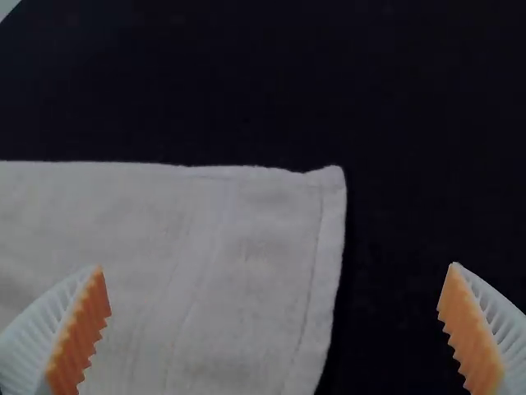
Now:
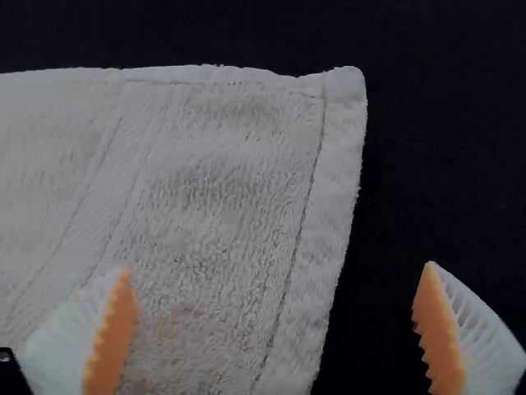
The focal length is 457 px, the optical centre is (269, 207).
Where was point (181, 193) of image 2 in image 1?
[236, 250]
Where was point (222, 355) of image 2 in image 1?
[264, 340]
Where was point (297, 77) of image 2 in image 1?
[303, 173]
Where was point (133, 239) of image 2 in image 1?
[209, 278]
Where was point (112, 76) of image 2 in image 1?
[180, 171]
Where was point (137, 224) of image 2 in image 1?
[211, 269]
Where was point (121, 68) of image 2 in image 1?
[185, 165]
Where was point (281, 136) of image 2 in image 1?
[295, 213]
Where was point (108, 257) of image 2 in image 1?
[193, 290]
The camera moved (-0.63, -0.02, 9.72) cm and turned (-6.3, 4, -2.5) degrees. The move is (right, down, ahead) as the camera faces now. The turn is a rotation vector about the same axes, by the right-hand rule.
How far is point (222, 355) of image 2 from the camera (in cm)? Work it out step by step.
Match in image 1: (264, 340)
Lens distortion: too large to triangulate
Estimated depth: about 11.8 cm
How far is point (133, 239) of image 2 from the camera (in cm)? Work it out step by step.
Match in image 1: (209, 278)
Lens distortion: too large to triangulate
Estimated depth: about 13.6 cm
